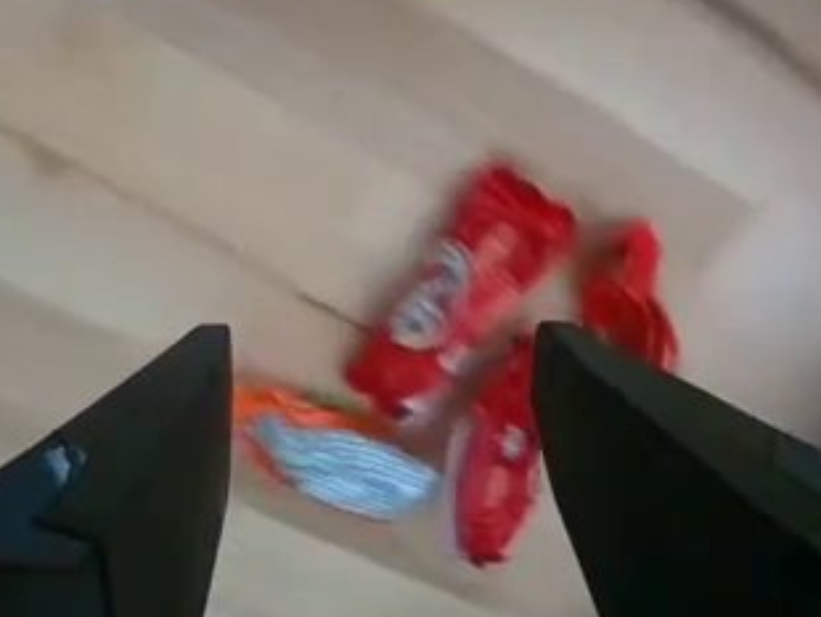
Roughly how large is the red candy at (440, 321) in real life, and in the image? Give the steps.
True size ≈ 8.3 cm
Edges: (378, 408), (536, 189)
Size in the image = √((536 − 378)² + (408 − 189)²) = 270 px
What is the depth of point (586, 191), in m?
0.250
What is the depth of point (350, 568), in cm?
31.5
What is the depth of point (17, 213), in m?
0.256
